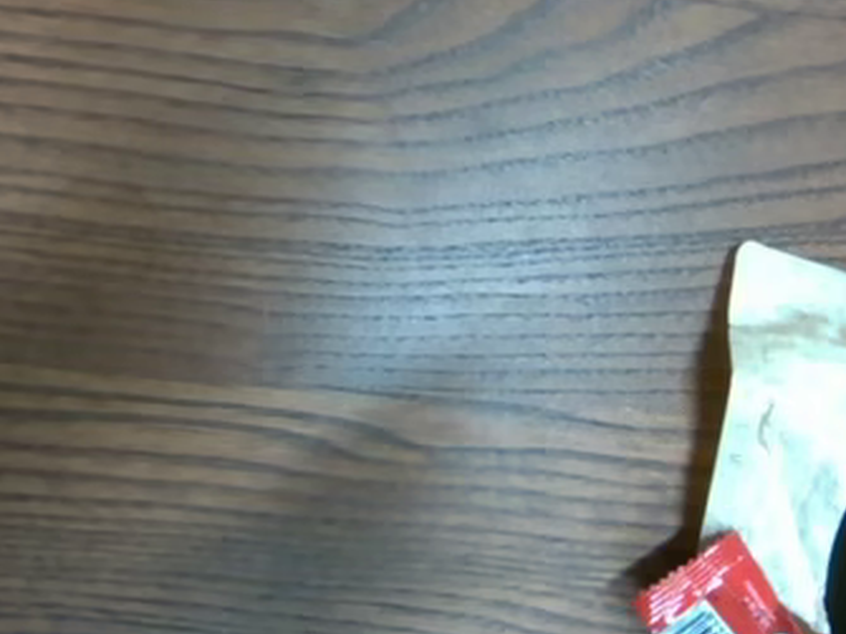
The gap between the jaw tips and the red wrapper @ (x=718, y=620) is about 15.6cm.
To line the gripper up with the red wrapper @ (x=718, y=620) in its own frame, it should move 8.6cm right and 10.5cm down.
